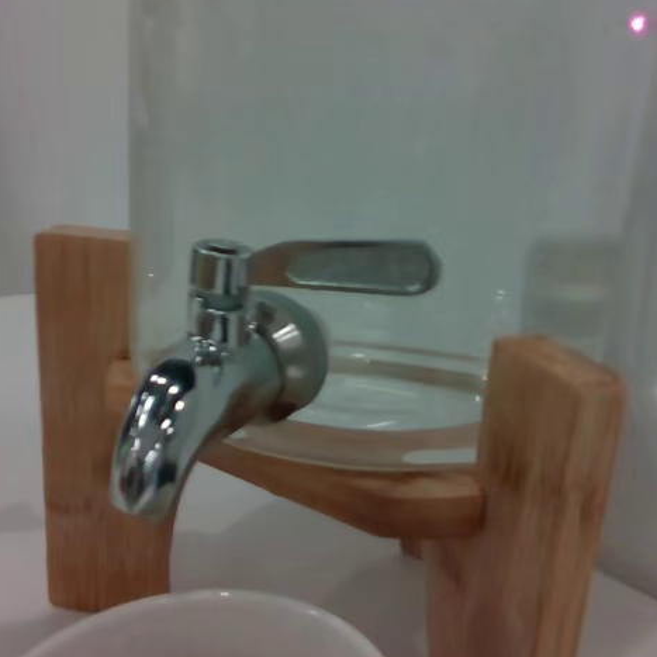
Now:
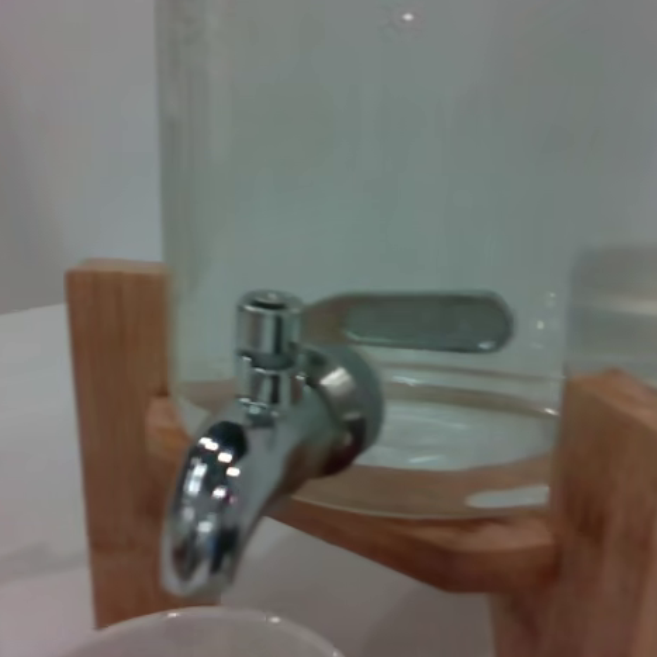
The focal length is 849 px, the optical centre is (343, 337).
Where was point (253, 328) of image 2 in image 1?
[207, 271]
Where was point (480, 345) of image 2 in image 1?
[408, 288]
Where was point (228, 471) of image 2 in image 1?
[176, 406]
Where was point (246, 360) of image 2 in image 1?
[199, 301]
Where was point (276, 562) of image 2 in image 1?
[228, 537]
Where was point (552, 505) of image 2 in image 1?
[479, 461]
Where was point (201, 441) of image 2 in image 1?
[153, 377]
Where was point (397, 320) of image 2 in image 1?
[336, 265]
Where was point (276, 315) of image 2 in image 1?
[227, 259]
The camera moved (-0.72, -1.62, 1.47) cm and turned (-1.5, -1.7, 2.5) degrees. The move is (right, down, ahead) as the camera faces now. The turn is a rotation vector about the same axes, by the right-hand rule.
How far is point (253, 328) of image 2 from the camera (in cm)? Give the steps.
Same point in image 1: (207, 271)
Lens distortion: small
With the camera's turn undone = (207, 271) rotated by (1.5, 1.7, -2.5) degrees = (229, 254)
Disparity in y = 254 − 328 = -74 px
Pixels from centre = 254 − 337 = -83 px
Depth = (focal length × move down − pixels from centre × move ahead) / disparity = (849 × (-1.62) − (-83) × 1.47) / (-74) = (-1375.38 − (-122.01)) / (-74) = -1253.37 / (-74) = 16.9 cm
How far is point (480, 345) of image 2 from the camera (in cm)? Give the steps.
Same point in image 1: (408, 288)
Lens distortion: small
With the camera's turn undone = (408, 288) rotated by (1.5, 1.7, -2.5) degrees = (431, 262)
Disparity in y = 262 − 345 = -83 px
Pixels from centre = 262 − 337 = -75 px
Depth = (focal length × move down − pixels from centre × move ahead) / disparity = (849 × (-1.62) − (-75) × 1.47) / (-83) = (-1375.38 − (-110.25)) / (-83) = -1265.13 / (-83) = 15.2 cm
